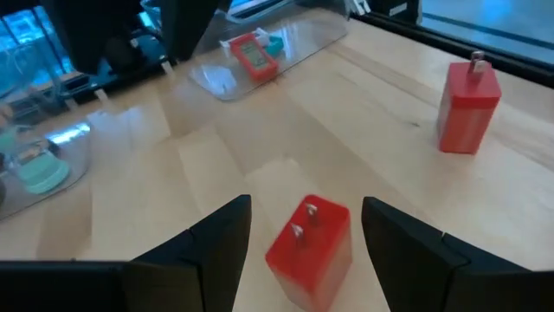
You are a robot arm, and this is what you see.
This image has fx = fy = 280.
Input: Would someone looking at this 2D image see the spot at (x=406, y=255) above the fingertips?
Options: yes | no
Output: no
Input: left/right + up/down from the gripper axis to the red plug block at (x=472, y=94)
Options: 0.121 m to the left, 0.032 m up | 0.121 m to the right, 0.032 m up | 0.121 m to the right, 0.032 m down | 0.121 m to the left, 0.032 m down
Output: 0.121 m to the right, 0.032 m up
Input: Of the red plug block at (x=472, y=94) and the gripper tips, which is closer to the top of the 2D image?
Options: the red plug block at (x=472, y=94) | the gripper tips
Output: the red plug block at (x=472, y=94)
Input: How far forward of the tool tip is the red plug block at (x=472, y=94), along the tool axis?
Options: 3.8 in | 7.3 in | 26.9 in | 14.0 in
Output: 3.8 in
